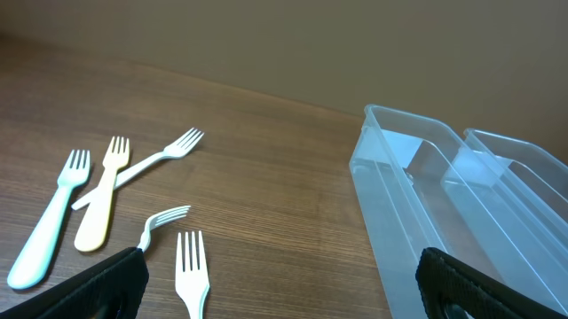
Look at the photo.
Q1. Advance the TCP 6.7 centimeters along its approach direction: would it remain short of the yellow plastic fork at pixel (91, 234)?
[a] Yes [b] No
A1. a

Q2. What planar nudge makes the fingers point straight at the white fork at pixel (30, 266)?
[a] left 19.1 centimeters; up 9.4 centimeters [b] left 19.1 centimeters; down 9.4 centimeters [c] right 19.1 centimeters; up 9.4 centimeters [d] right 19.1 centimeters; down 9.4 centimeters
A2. b

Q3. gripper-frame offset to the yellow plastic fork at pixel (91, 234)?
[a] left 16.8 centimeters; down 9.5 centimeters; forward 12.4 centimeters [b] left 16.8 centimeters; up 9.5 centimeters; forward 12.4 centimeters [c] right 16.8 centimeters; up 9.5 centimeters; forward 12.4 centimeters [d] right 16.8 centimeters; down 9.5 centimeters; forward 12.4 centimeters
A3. a

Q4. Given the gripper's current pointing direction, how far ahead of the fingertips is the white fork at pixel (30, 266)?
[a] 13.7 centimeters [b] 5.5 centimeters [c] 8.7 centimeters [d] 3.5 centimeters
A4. c

